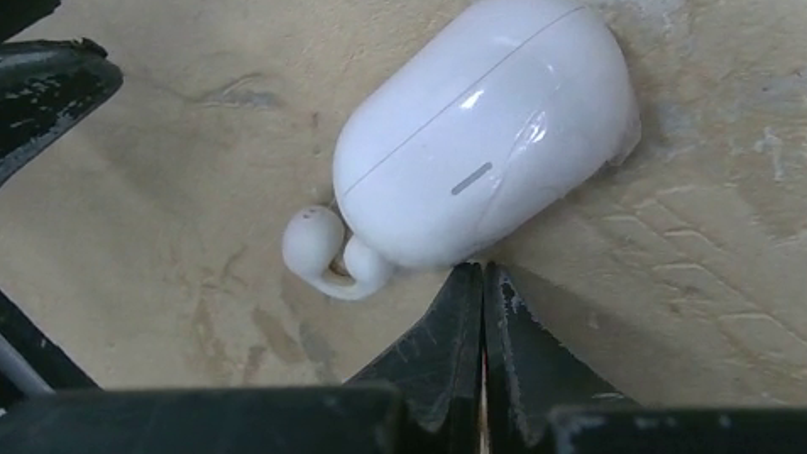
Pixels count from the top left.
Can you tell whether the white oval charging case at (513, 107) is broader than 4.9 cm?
No
